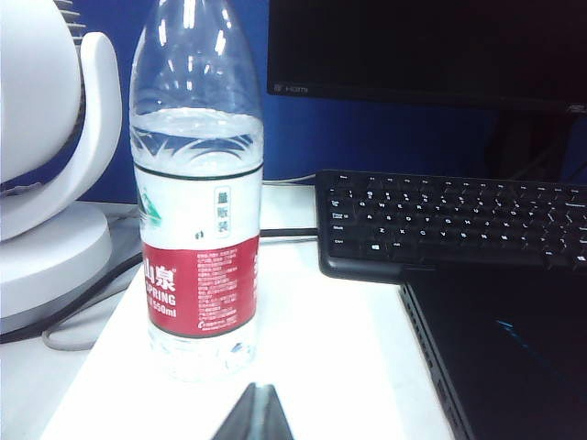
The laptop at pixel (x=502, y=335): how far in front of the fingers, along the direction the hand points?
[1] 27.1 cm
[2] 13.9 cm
2
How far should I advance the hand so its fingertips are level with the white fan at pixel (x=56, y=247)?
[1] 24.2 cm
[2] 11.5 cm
1
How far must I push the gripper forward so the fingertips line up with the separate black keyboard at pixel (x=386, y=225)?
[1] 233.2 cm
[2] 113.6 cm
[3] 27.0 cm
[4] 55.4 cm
3
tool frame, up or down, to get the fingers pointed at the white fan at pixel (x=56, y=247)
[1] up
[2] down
2
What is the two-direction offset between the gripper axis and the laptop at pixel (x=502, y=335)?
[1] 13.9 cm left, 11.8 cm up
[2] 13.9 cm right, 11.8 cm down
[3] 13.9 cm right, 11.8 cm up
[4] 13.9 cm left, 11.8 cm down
2
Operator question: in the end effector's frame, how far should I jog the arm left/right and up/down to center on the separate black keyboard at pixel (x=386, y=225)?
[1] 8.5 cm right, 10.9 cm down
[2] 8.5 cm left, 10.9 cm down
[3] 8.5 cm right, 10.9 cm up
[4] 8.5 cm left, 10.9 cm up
1
